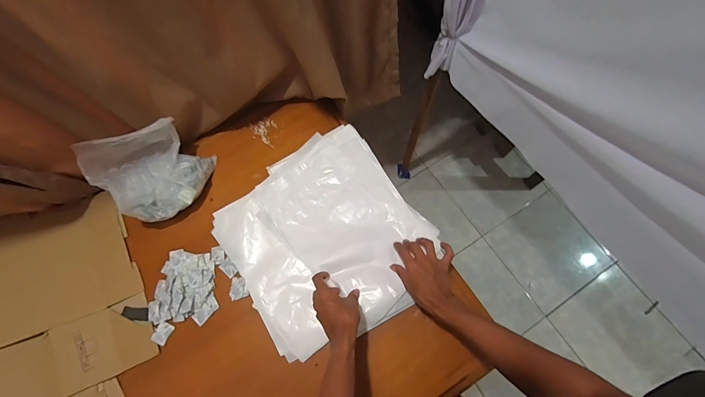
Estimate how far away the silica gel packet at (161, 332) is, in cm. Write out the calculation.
Edge pixels: (168, 322), (155, 343)
Physical size: about 5.0 cm
Size in pixels = sqrt((168 - 155)^2 + (343 - 322)^2) = 25 px
Focal length: about 330 px
Distance = focal length * physical size / size in pixels = 330 * 5.0 / 25 = 66.0 cm
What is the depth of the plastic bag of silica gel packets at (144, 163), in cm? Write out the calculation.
Edge pixels: (103, 189), (214, 156)
Physical size: about 24.6 cm
Size in pixels = sqrt((214 - 103)^2 + (189 - 156)^2) = 116 px
Distance = focal length * physical size / size in pixels = 330 * 24.6 / 116 = 70.0 cm
